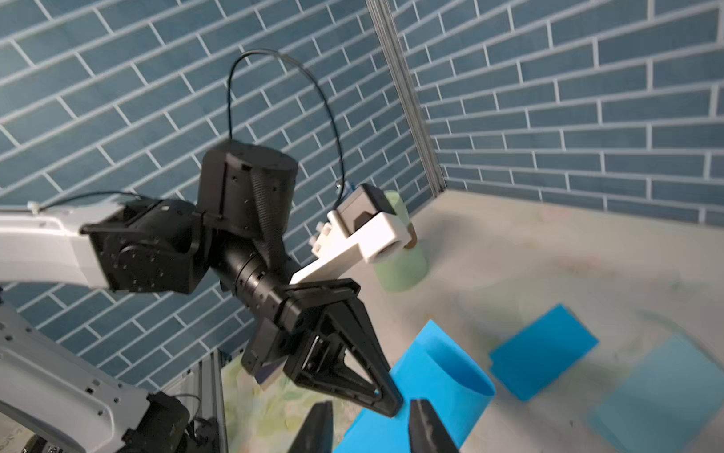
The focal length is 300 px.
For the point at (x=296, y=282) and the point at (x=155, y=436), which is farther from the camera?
point at (x=155, y=436)
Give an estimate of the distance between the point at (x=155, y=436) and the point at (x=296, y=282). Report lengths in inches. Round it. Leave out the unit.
13
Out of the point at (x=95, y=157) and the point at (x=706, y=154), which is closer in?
point at (x=706, y=154)
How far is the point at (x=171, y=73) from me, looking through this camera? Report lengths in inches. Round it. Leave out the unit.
23
